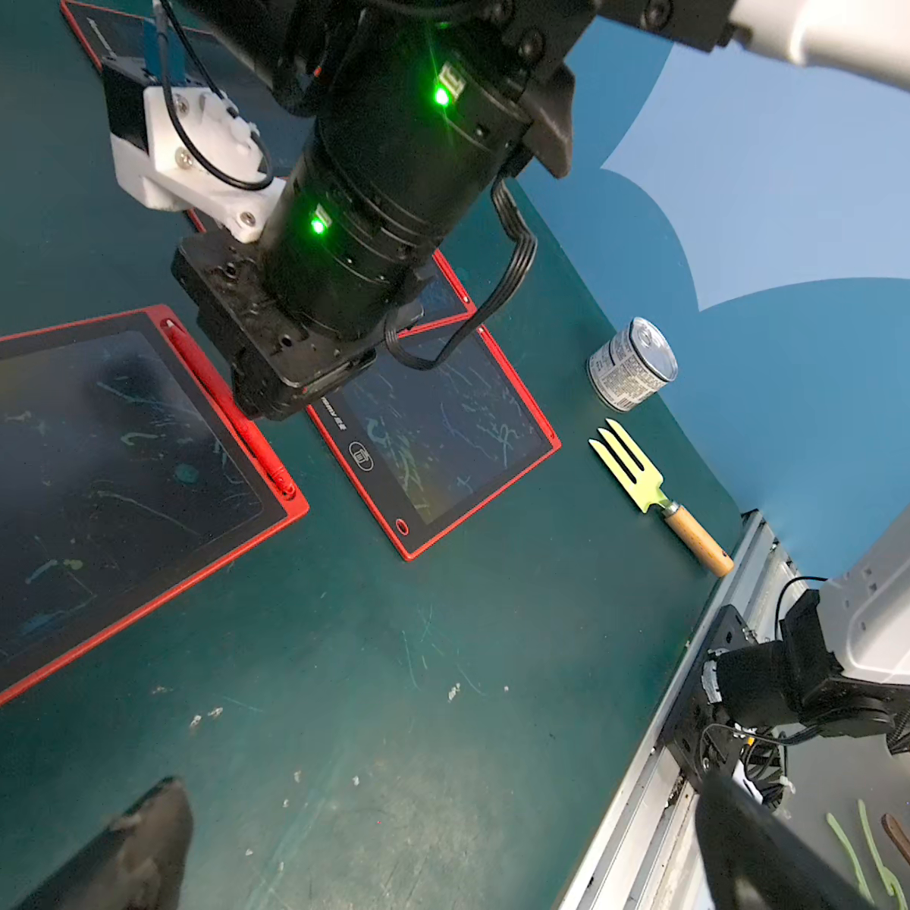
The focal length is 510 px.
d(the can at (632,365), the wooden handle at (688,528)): 6.4 inches
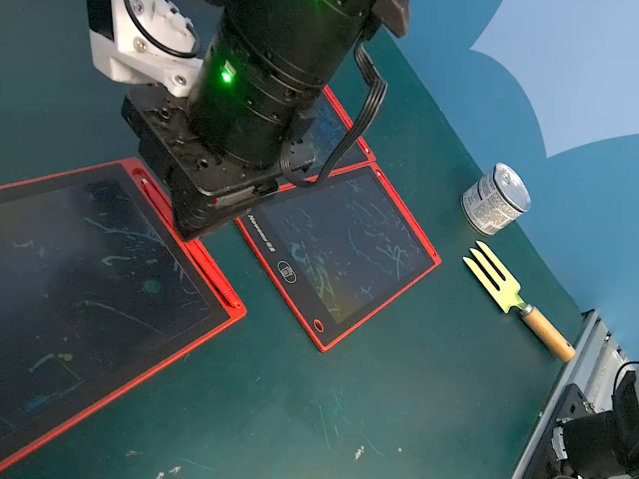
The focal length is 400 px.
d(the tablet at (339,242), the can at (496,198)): 9.8 inches
